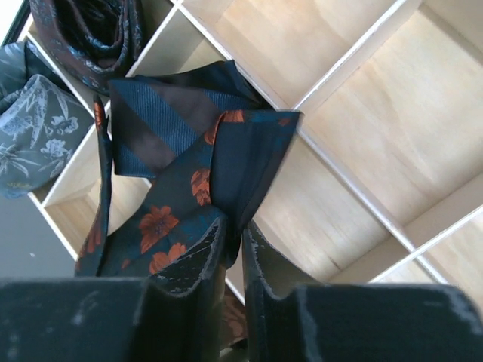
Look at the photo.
How far should you strafe to line up with the fabric at (84, 37)? -> 107 mm left
Tell me the distance from the viewpoint to the fabric at (84, 37). -> Roughly 208 mm
